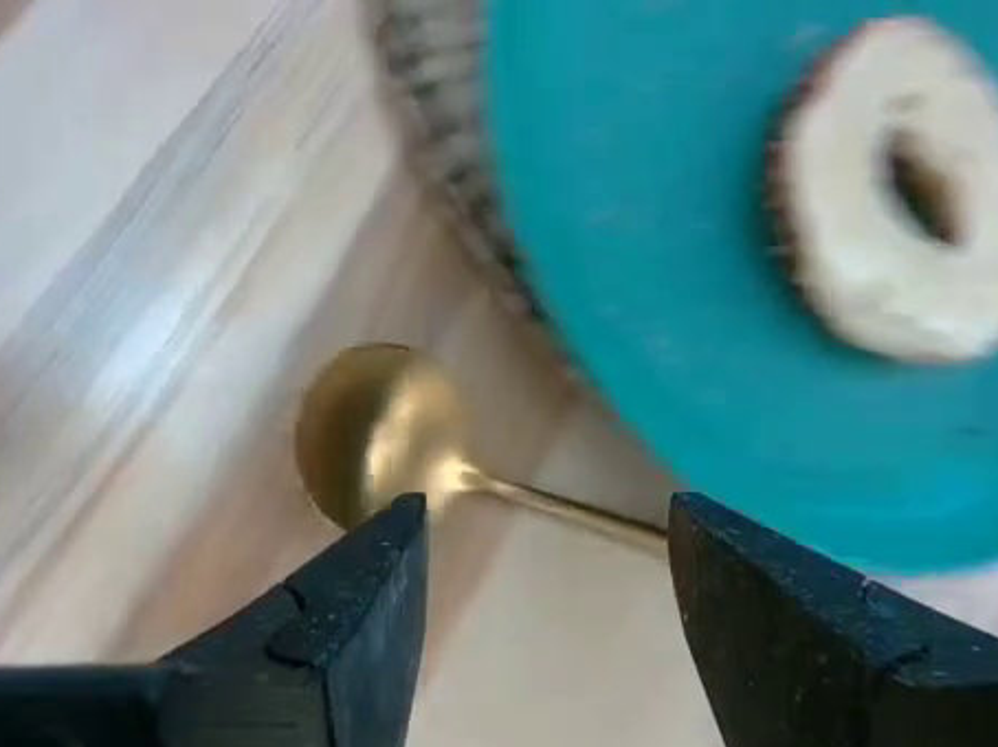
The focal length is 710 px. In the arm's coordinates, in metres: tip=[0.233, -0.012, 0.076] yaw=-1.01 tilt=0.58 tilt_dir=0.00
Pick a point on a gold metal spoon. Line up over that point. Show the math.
Gold metal spoon: pixel (381, 436)
Going straight down, the gripper lands at: (423, 515)
Error right in the image ≈ -0.016 m
Error up in the image ≈ 0.018 m
Image right, in the arm's axes = (cos(yaw), sin(yaw)) = (cos(-1.01), sin(-1.01)) = (0.532, -0.847)
Image up, in the arm's axes = (-sin(yaw), cos(yaw)) = (0.847, 0.532)
Move = error right × image right + error up × image up = -0.016 × (0.532, -0.847) + 0.018 × (0.847, 0.532) = (0.007, 0.023) m
Goal = tip + move = (0.233, -0.012) + (0.007, 0.023) = (0.240, 0.011) m
Length of the move = √(0.007² + 0.023²) = 0.024 m
Already lined up (within 0.02 m)? 0.024 ≥ 0.02, so no
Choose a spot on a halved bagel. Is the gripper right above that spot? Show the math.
Halved bagel: pixel (904, 187)
Going straight down, the gripper lands at: (423, 515)
Error right in the image ≈ 0.136 m
Error up in the image ≈ 0.095 m
Image right, in the arm's axes = (cos(yaw), sin(yaw)) = (cos(-1.01), sin(-1.01)) = (0.532, -0.847)
Image up, in the arm's axes = (-sin(yaw), cos(yaw)) = (0.847, 0.532)
Move = error right × image right + error up × image up = 0.136 × (0.532, -0.847) + 0.095 × (0.847, 0.532) = (0.153, -0.065) m
Goal = tip + move = (0.233, -0.012) + (0.153, -0.065) = (0.386, -0.077) m
Length of the move = √(0.153² + (-0.065)²) = 0.166 m
Lined up (within 0.02 m)? 0.166 ≥ 0.02, so no
